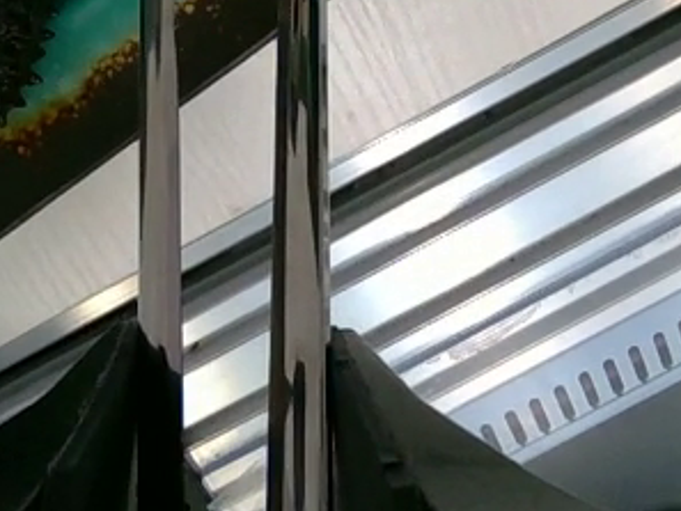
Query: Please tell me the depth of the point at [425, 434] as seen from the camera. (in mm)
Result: About 98 millimetres.
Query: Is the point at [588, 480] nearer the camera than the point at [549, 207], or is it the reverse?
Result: The point at [549, 207].
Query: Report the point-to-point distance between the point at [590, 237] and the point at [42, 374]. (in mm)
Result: About 206 millimetres.
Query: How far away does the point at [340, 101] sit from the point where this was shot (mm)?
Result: About 295 millimetres.
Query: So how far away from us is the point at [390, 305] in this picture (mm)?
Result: About 331 millimetres.
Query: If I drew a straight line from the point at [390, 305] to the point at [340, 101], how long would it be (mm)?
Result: About 80 millimetres.
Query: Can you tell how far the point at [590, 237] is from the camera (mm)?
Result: About 339 millimetres.
